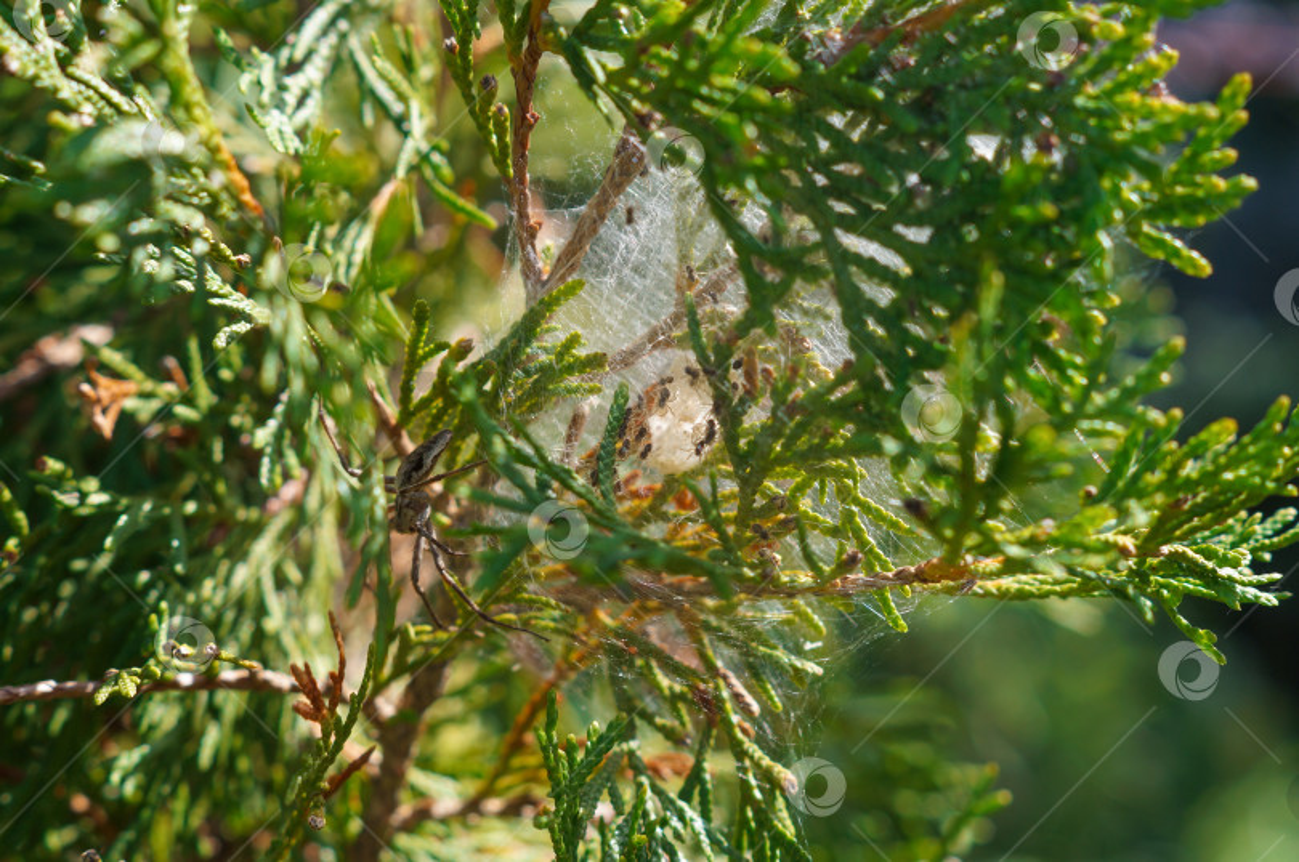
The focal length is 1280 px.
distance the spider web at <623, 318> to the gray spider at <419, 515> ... 1.7 in
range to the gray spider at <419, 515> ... 7.7 in
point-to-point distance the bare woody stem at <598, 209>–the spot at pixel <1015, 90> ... 2.5 in
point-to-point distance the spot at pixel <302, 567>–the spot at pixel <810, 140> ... 5.7 in
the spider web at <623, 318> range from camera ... 7.8 in
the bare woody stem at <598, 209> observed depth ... 7.6 in
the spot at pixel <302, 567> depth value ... 10.1 in
